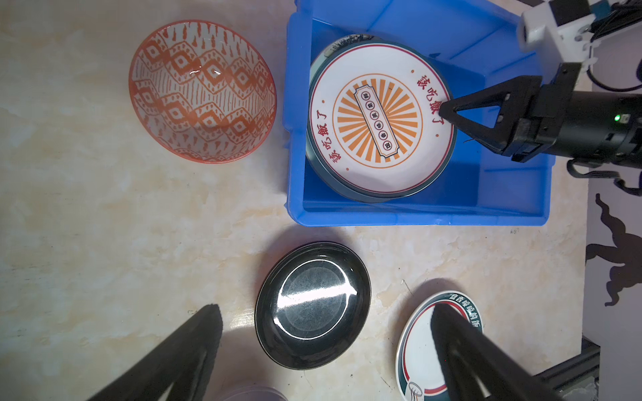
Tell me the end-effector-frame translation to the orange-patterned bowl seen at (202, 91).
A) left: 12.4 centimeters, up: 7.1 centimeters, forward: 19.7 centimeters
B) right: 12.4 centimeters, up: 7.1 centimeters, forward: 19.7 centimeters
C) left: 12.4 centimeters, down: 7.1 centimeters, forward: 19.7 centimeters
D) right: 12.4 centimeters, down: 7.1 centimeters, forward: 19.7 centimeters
A) left: 12.4 centimeters, up: 7.1 centimeters, forward: 19.7 centimeters
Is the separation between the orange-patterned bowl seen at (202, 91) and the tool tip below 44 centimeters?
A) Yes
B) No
A) Yes
